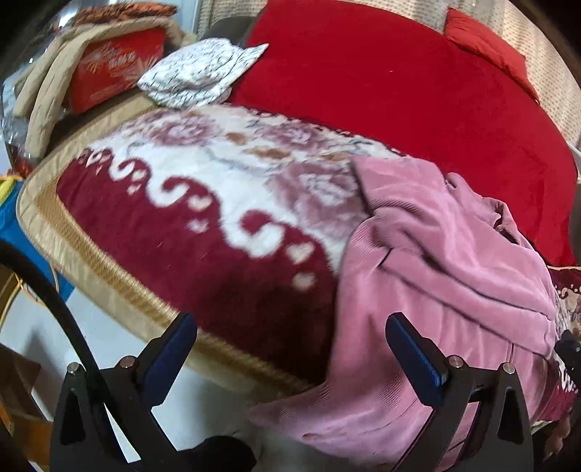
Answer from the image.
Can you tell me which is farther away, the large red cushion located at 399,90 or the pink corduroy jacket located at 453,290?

large red cushion

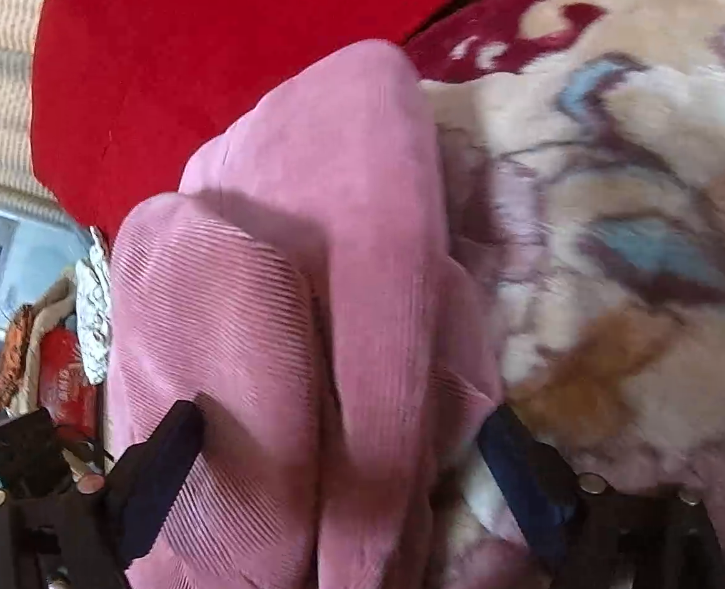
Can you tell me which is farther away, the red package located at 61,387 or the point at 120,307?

red package located at 61,387

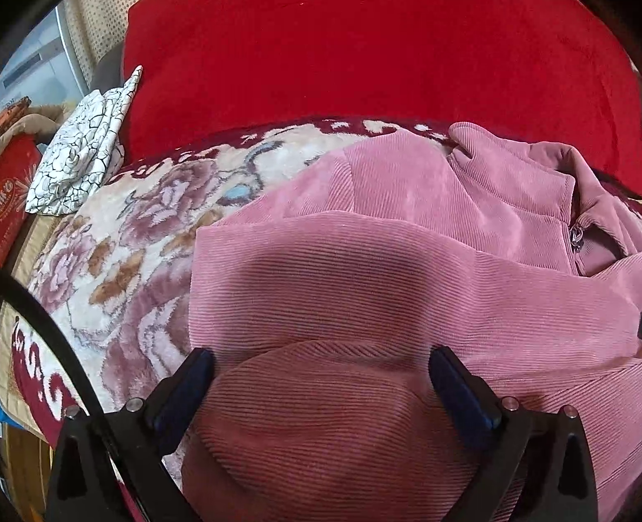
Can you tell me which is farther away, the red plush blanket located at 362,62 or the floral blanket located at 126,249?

red plush blanket

